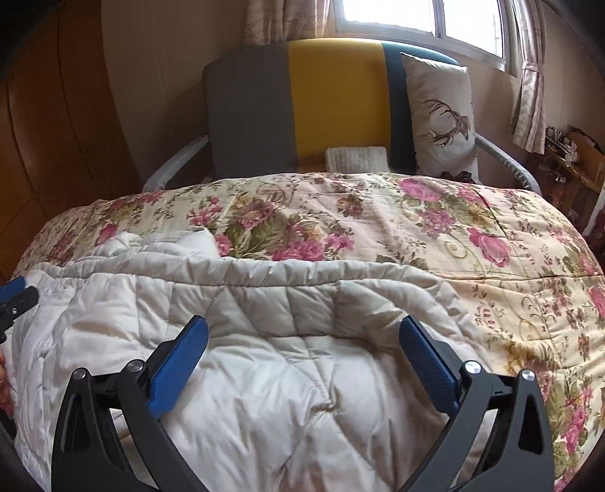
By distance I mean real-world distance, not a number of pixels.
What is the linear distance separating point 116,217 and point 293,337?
443 mm

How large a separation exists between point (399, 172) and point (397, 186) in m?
0.596

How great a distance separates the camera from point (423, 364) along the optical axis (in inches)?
3.21

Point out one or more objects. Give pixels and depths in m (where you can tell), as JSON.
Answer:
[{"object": "wooden wardrobe", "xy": [56, 132]}, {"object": "folded white knit", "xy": [355, 159], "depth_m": 0.783}, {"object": "cluttered wooden shelf", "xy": [574, 162]}, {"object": "curtained window", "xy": [397, 14]}, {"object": "deer-print cushion", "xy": [442, 113], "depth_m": 0.628}]

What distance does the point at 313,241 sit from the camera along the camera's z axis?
25.2 centimetres

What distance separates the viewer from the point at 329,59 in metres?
0.681

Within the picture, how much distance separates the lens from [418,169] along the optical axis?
79.5 centimetres

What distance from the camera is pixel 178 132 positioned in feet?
3.531

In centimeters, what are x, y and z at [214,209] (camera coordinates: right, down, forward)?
(-12.9, -6.7, 32.2)

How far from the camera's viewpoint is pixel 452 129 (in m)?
0.645

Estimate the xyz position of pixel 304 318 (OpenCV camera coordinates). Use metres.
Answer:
(0.001, 0.041, 0.144)

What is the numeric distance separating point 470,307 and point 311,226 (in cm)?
19.4

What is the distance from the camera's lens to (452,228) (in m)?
0.248

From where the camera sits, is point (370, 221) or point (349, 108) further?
point (349, 108)

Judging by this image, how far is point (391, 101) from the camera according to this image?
73.6 centimetres

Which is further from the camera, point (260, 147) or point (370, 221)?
point (260, 147)

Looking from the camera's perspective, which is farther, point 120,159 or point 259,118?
point 120,159

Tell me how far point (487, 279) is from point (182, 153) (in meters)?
0.969
